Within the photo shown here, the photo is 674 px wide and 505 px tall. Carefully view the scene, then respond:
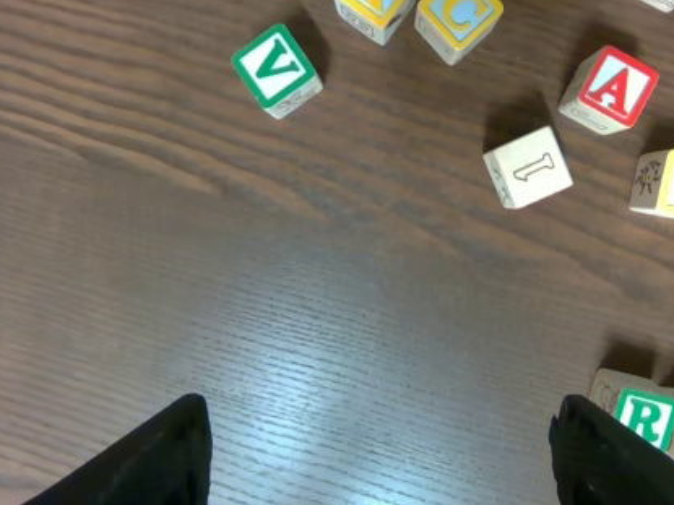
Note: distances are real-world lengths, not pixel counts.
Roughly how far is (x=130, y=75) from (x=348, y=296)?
164 millimetres

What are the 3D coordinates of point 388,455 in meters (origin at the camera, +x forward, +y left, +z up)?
(0.291, -0.029, -0.112)

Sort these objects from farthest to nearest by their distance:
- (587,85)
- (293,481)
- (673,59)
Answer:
(293,481)
(673,59)
(587,85)

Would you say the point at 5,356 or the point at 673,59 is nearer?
the point at 673,59

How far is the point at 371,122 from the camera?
10.77 inches

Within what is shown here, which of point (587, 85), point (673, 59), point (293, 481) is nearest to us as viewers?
point (587, 85)

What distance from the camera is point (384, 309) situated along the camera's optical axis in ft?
0.929

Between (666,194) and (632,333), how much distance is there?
8.0cm

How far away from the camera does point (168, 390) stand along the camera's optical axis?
30.0 centimetres

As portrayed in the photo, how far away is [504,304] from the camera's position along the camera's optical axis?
0.907 feet

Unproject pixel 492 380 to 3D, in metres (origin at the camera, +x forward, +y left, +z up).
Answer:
(0.281, -0.085, -0.069)

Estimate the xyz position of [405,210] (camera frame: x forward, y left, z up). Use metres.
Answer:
(0.277, -0.036, 0.022)

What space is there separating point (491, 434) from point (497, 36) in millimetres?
212

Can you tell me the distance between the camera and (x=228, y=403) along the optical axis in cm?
29.7

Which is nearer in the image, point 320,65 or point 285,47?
point 285,47

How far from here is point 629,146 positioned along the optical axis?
0.261m

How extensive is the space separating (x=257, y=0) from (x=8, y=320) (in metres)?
0.221

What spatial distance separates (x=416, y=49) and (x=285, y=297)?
148mm

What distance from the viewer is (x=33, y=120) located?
0.292 m

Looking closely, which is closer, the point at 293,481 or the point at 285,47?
the point at 285,47

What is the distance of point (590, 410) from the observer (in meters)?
0.082

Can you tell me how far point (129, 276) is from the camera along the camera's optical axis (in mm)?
295

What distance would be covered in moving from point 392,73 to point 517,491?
0.774 feet
